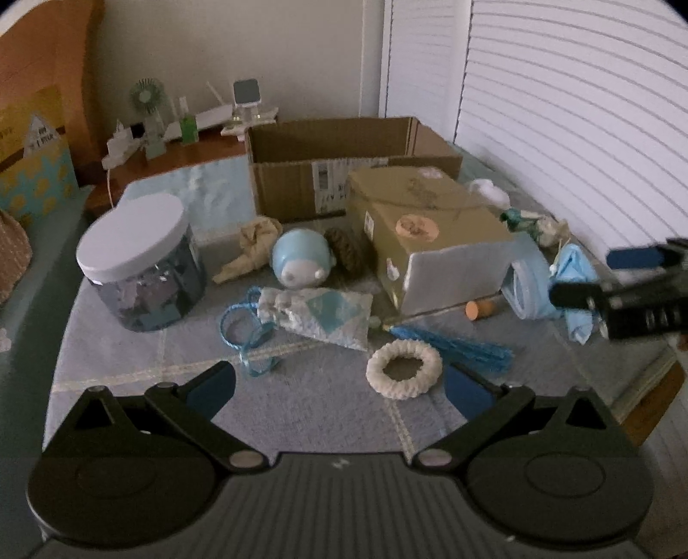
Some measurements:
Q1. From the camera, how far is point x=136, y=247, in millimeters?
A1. 184

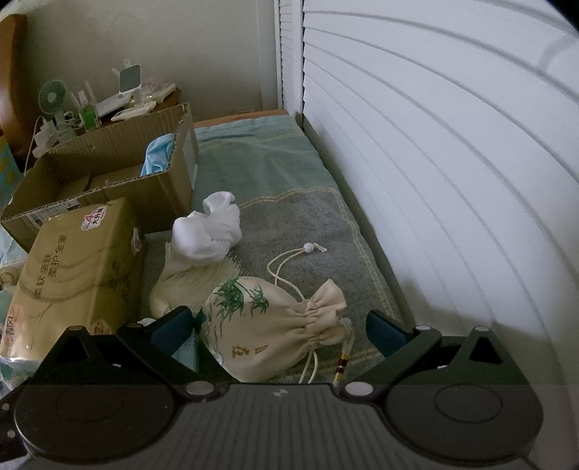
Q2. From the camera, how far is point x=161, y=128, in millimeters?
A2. 269

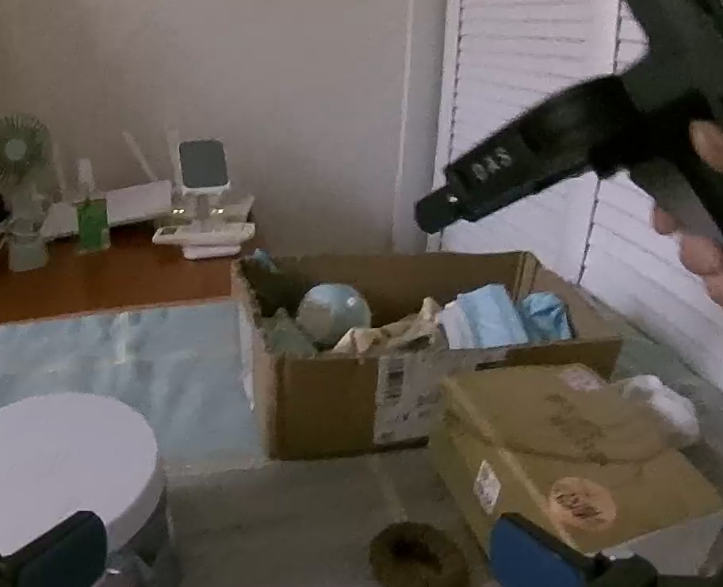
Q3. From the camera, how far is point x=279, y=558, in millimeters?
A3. 250

